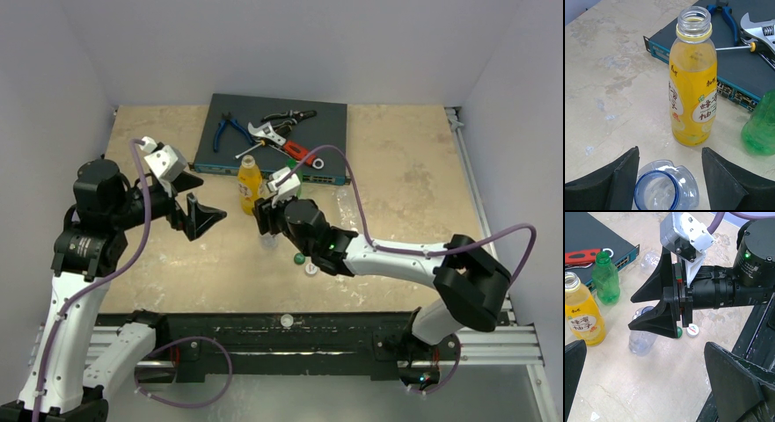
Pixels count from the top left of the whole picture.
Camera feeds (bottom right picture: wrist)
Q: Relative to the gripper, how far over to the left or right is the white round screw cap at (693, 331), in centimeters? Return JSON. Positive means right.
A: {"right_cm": 10.6}
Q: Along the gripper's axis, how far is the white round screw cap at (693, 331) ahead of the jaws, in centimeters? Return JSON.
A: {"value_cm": 22.4}
